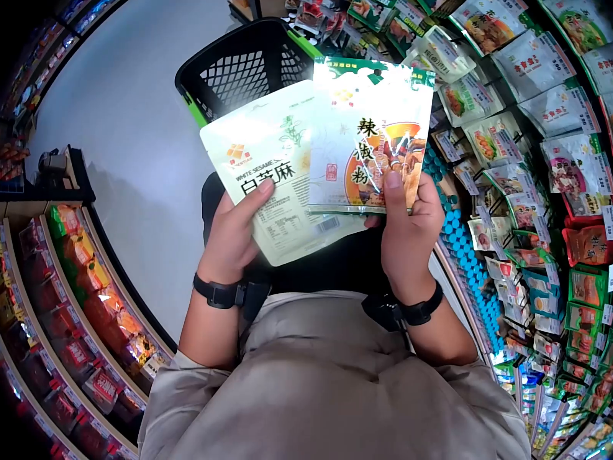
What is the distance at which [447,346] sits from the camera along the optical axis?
0.261 metres

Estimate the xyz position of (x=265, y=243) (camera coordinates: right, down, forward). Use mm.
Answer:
(-50, 16, 285)

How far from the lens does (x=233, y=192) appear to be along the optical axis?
25.3 cm

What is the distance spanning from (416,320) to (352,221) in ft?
0.505

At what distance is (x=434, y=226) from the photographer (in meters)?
0.227

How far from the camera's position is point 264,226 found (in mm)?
275

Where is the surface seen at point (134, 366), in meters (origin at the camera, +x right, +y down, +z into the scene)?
(-0.857, 0.652, 0.770)

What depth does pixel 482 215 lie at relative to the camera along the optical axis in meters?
0.587

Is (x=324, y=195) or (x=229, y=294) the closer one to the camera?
(x=324, y=195)

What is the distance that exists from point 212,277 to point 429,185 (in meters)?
0.279

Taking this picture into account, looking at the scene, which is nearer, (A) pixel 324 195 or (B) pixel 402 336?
(A) pixel 324 195

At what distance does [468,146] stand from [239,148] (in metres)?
0.685

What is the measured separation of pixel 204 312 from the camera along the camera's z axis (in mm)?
286

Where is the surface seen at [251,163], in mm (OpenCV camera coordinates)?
(-60, -72, 246)

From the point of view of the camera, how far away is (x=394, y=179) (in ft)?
0.735

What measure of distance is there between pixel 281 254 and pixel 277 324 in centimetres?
12.6

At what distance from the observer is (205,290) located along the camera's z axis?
0.937ft

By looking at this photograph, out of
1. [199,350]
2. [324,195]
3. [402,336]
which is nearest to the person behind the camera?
[324,195]

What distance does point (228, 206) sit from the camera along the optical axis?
25.6cm

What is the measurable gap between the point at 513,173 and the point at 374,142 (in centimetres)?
51.4

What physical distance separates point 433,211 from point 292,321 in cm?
24.7

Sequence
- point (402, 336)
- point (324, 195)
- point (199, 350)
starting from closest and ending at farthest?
point (324, 195), point (199, 350), point (402, 336)
